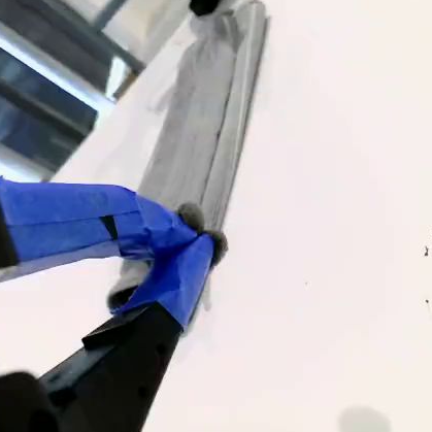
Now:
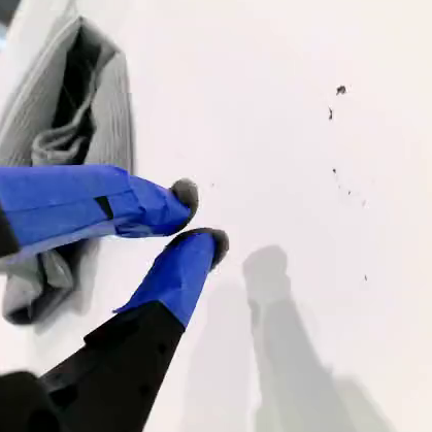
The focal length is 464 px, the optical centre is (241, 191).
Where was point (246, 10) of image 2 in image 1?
[354, 147]
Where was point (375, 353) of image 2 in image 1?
out of view
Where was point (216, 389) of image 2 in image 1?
out of view
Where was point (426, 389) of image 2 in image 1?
out of view
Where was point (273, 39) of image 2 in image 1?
[377, 177]
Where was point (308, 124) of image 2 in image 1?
[404, 255]
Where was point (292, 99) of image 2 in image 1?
[390, 231]
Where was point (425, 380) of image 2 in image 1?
out of view
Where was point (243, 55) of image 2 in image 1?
[347, 182]
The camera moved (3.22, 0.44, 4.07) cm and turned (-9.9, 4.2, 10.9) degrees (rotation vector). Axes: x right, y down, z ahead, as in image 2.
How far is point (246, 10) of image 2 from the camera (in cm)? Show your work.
Same point in image 1: (354, 147)
Lens distortion: small
With the camera's turn undone = (354, 147) rotated by (9.9, -4.2, -10.9) degrees = (304, 48)
Parallax in x = 304 - 246 = 58 px
Pixels from centre = 304 - 241 = 63 px
Depth = (focal length * move right - pixels from centre * move ahead) / parallax = (464 * 3.22 - 63 * 4.07) / 58 = (1494.08 - 256.41) / 58 = 1237.67 / 58 = 21.3 cm
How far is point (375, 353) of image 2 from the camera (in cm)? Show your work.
Same point in image 1: out of view, so can't triangulate
Depth by eye: about 12.4 cm
